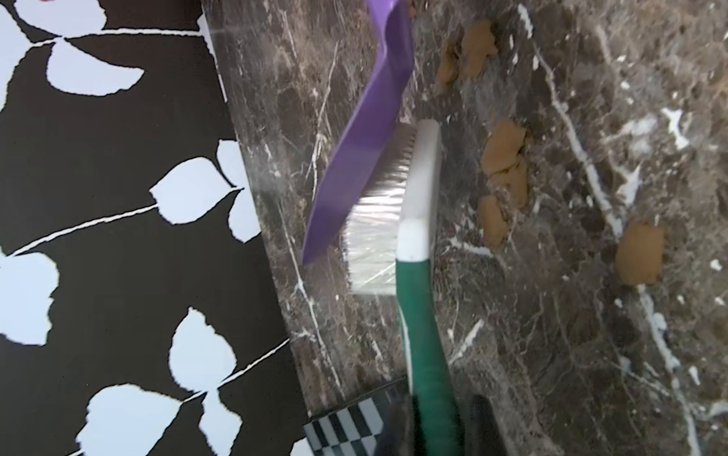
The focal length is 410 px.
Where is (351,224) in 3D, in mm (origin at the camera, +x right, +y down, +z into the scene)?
(-3, -2, 137)

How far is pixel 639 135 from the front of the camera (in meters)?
0.176

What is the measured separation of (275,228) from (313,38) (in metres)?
0.259

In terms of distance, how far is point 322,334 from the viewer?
540 millimetres

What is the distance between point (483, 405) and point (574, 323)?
0.181 metres

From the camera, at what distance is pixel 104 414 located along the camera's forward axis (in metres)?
0.560

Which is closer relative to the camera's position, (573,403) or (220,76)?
(573,403)

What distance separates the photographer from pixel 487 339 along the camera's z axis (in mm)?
305

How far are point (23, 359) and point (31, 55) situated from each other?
0.305 m

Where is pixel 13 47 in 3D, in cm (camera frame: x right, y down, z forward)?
(-37.0, -18.5, 49.5)

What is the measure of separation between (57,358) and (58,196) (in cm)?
16.7

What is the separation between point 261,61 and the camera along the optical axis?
0.465m

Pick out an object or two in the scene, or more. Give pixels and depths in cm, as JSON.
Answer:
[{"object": "hand trowel", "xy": [366, 128], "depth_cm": 11.2}, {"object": "brush", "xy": [421, 180], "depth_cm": 13.8}]

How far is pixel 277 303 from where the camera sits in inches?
26.34

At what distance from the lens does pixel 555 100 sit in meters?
0.205

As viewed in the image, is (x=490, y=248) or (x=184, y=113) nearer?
(x=490, y=248)

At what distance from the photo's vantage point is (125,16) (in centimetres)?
54.6

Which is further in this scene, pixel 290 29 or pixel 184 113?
pixel 184 113
